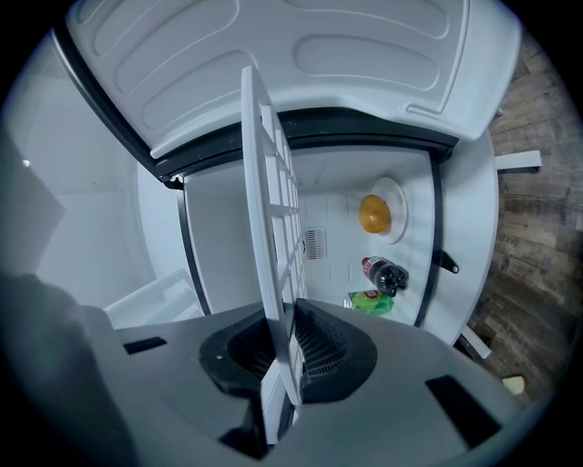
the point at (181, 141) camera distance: 4.3 inches
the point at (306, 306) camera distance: 3.6 inches
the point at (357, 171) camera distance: 9.5 inches
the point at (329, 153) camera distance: 6.7 inches
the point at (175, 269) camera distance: 35.6 inches
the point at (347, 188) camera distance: 14.2 inches
